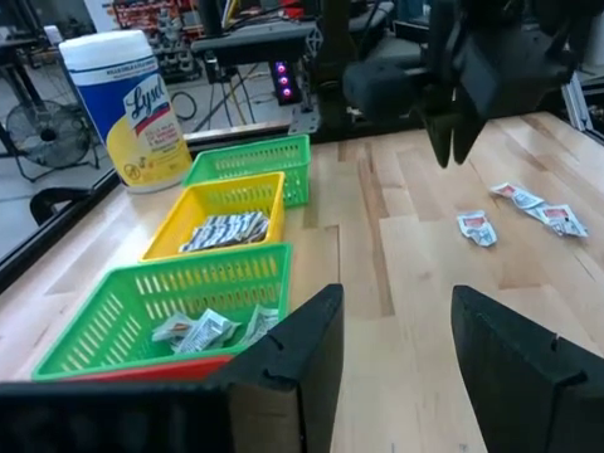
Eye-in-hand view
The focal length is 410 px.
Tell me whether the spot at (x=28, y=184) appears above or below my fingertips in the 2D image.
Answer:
above
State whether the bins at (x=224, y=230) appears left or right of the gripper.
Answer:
left
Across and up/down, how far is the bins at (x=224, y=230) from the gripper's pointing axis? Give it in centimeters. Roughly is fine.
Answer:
left by 15, down by 9
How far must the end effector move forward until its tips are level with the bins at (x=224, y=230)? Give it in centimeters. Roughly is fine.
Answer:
30
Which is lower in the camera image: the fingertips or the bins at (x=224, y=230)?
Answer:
the fingertips
